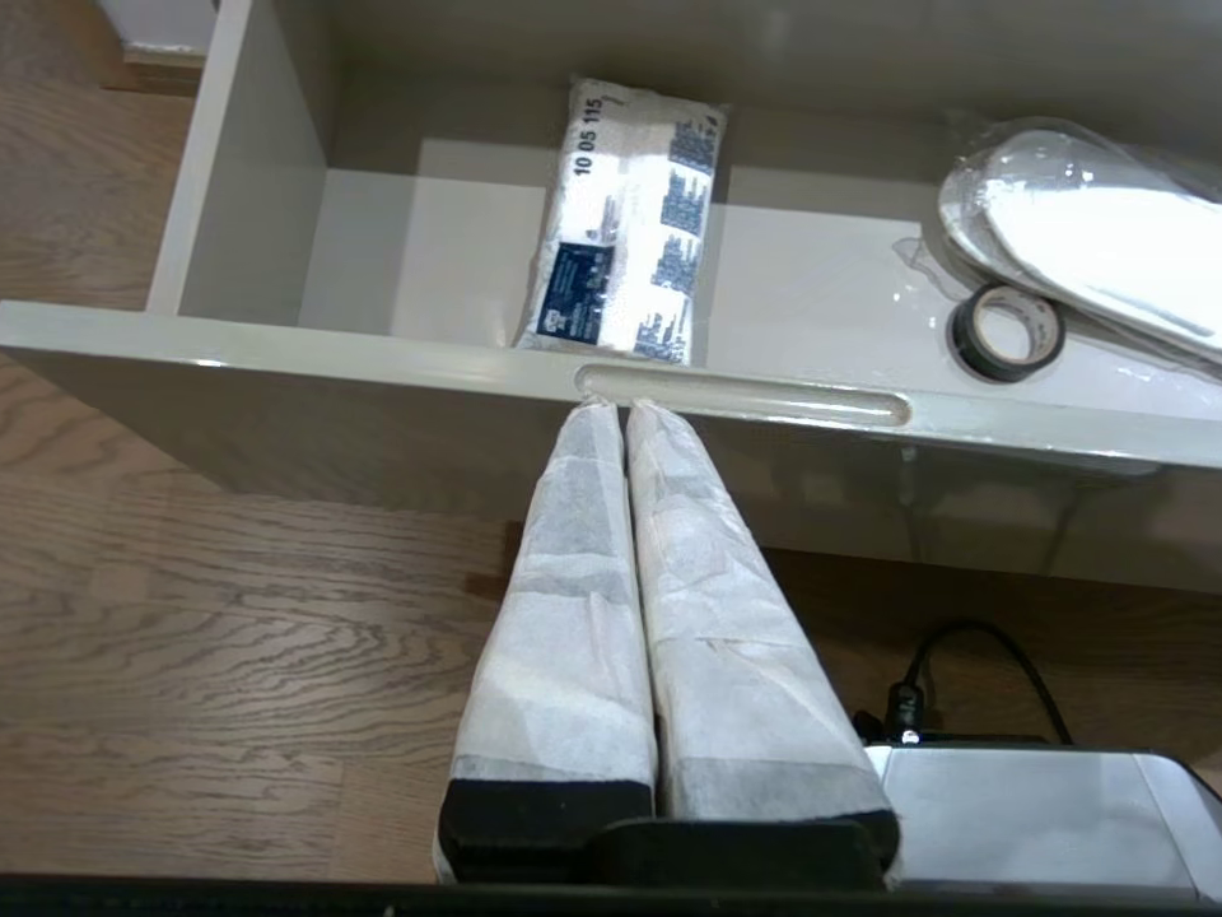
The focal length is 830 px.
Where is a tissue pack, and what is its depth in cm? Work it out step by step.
Position in the image: (628, 219)
Opposite edges: (548, 211), (706, 235)
Span in pixels = √((706 - 548)² + (235 - 211)²) = 160 px
Real span ≈ 10.2 cm
Distance from the camera = focal length · real span / span in pixels = 830 · 10.2 / 160 = 52.9 cm
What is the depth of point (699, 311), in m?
0.536
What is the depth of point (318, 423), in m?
0.366
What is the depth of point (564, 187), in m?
0.532
